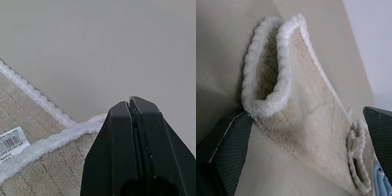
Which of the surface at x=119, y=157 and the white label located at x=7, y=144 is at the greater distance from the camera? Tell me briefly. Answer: The white label located at x=7, y=144, by depth.
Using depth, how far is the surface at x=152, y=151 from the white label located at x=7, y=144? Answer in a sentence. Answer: I'd say 138 mm.
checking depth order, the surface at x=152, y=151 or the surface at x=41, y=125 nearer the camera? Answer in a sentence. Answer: The surface at x=152, y=151 is the nearer one.
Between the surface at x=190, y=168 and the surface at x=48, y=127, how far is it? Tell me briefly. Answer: Looks like 144 mm.
